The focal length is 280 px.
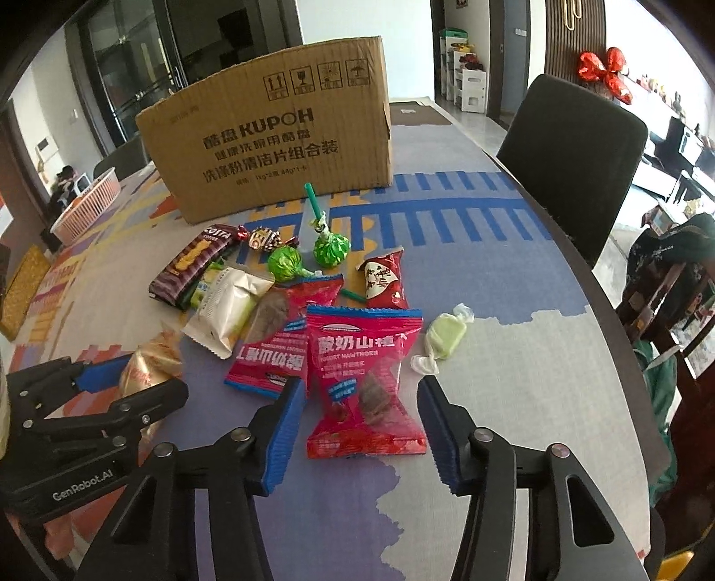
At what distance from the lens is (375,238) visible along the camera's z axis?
21.0 centimetres

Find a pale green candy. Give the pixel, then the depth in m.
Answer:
[443, 342], 0.143 m

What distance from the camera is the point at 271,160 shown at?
0.213 metres

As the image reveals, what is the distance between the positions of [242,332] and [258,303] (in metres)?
0.022

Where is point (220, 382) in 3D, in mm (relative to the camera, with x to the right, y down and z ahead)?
(-88, 47, 152)

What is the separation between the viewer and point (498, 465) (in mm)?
59

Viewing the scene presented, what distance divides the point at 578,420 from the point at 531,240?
0.480 ft

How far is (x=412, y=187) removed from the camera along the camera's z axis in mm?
249

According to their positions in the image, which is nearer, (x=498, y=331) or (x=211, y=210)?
(x=498, y=331)

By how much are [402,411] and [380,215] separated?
0.166 metres

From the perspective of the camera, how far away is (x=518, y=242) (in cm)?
19.3

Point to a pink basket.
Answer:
(87, 208)

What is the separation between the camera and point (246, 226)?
0.796 feet

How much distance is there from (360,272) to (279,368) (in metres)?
0.088

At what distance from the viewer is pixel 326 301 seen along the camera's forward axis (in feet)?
0.518

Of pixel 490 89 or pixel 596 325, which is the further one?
pixel 490 89

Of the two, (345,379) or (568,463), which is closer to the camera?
(568,463)

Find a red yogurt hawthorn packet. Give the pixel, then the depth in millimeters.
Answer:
(364,385), 115 millimeters

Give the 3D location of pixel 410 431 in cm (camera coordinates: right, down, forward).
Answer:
(2.3, 5.7, 11.8)

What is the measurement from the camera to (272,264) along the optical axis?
175 millimetres
